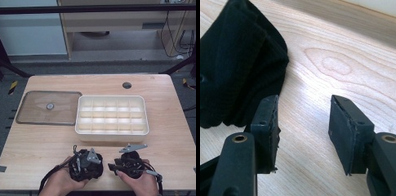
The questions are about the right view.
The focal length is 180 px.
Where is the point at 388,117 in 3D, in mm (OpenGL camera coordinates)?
(59, -13, -118)

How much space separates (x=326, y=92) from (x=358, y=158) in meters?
0.068

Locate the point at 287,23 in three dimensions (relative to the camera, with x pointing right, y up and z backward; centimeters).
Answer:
(-1.1, 7.2, -17.3)

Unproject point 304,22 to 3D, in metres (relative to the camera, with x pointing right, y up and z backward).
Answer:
(0.006, 0.071, -0.168)

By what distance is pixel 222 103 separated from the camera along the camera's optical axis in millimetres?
118

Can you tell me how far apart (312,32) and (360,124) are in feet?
0.380

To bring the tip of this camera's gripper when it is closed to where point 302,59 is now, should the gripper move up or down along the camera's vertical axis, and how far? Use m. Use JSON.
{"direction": "up", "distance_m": 0.040}

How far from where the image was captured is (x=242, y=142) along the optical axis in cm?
6.5

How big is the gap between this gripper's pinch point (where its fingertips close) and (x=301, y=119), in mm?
22

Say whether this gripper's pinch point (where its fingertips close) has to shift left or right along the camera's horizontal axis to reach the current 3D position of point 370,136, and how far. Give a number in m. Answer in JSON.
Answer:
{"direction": "right", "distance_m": 0.025}

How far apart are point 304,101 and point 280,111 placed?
0.020 m

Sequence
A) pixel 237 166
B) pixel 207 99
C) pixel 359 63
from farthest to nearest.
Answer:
pixel 359 63 → pixel 207 99 → pixel 237 166

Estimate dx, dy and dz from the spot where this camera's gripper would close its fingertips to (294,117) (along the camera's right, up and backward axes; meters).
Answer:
(-0.006, -0.009, -0.022)

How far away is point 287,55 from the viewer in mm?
151

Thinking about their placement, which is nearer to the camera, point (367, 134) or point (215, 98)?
point (367, 134)

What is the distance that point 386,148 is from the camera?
0.206 ft

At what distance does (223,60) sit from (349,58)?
0.094m

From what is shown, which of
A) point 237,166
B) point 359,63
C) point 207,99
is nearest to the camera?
point 237,166

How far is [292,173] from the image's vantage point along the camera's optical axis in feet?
0.393

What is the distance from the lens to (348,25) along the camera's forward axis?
15.3cm

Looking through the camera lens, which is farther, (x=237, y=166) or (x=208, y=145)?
(x=208, y=145)

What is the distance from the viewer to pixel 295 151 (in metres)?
0.125

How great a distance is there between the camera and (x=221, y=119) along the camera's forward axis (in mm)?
122

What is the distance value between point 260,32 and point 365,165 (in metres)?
0.104

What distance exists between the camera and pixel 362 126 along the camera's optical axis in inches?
2.71

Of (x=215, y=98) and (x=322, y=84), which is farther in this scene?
(x=322, y=84)
